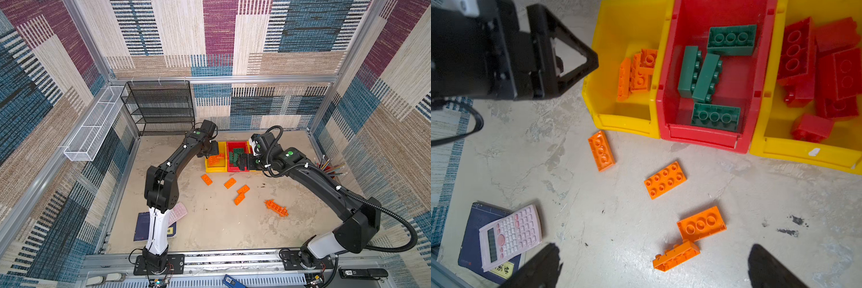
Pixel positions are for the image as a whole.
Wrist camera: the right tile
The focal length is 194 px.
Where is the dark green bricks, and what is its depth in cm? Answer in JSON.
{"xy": [703, 75], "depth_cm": 27.6}
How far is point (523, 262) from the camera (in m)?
0.394
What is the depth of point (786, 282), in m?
0.070
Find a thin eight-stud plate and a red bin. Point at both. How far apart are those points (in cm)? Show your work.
Thin eight-stud plate: pixel (664, 179), depth: about 30.6 cm
Red bin: pixel (703, 141), depth: about 26.7 cm
Difference across the image: about 7.5 cm
Depth difference = 30.6 - 26.7 = 3.9 cm
Total distance = sqrt(difference across the image^2 + depth difference^2) = sqrt(7.5^2 + 3.9^2) = 8.5 cm
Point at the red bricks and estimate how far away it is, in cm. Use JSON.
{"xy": [834, 68], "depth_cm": 20.9}
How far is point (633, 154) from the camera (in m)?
0.339
